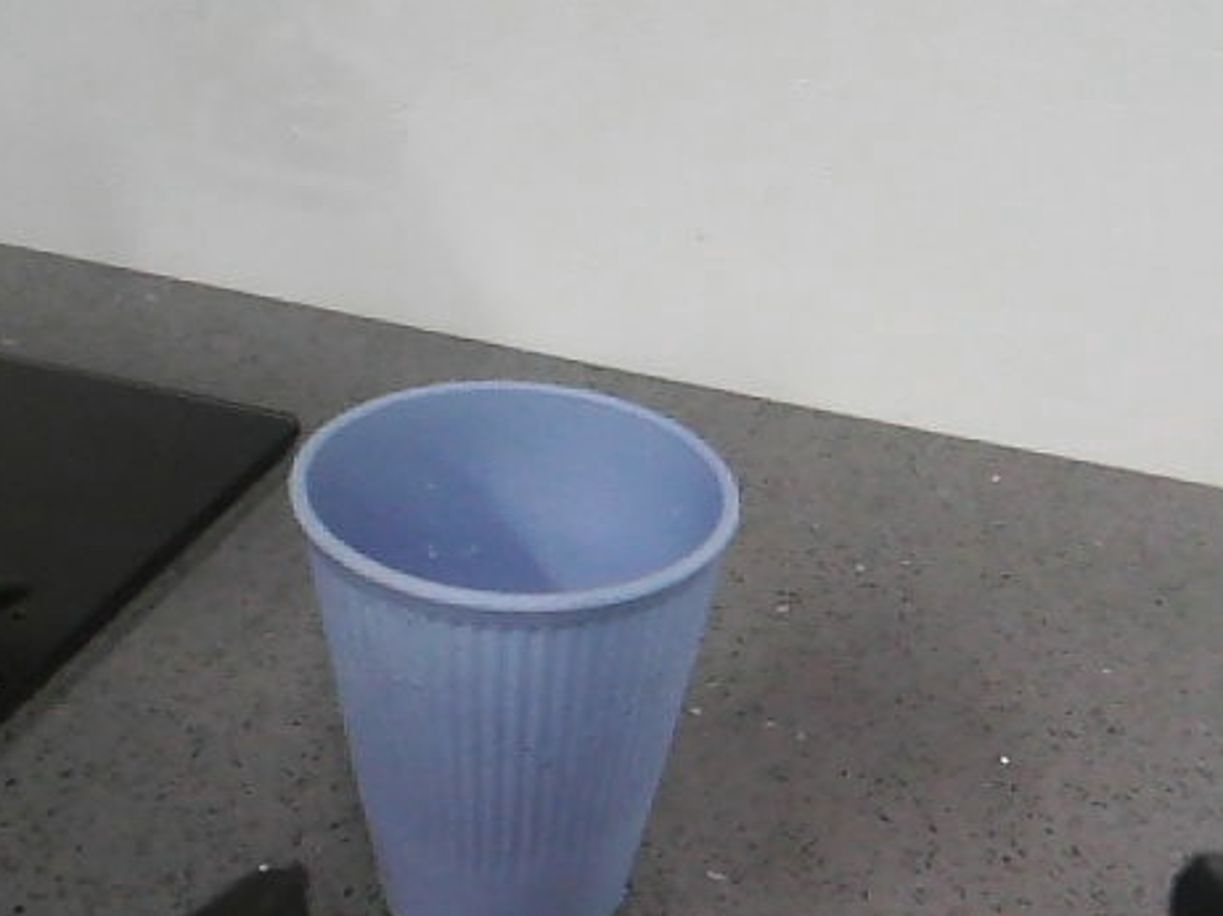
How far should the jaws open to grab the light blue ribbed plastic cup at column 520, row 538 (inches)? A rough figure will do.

3 inches

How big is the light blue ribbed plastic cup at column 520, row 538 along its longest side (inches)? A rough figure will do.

5 inches

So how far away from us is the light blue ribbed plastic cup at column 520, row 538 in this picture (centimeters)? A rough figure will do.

28 centimeters

